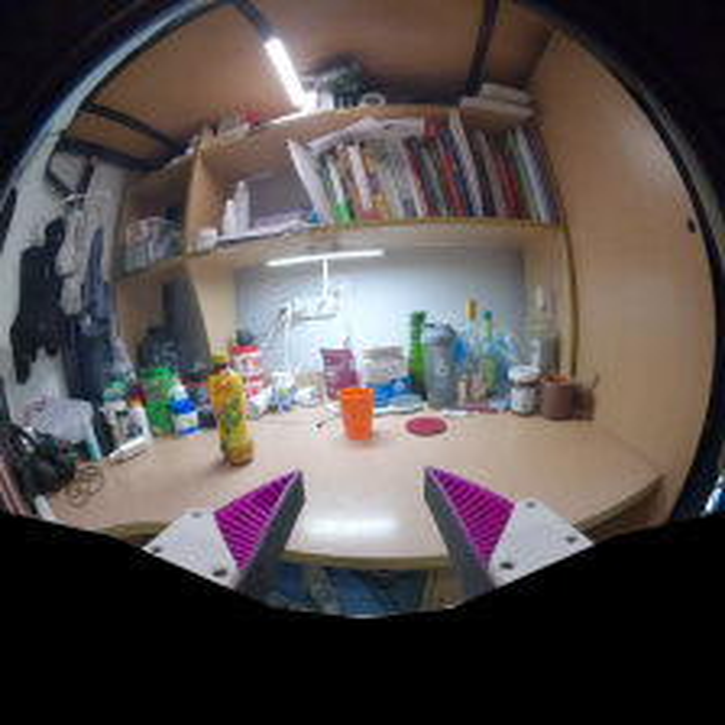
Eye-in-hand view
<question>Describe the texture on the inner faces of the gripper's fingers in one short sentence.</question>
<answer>The inner faces are purple with a row of parallel ridges.</answer>
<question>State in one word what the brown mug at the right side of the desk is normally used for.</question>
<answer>Drinking</answer>
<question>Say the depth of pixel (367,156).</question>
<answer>58.2 centimetres.</answer>
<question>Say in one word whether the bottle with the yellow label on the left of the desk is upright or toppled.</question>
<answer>Upright</answer>
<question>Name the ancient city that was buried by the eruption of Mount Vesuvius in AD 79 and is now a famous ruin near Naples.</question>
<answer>Pompeii</answer>
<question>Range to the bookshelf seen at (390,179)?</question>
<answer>59.9 centimetres.</answer>
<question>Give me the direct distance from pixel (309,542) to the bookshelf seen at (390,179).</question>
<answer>75.0 centimetres.</answer>
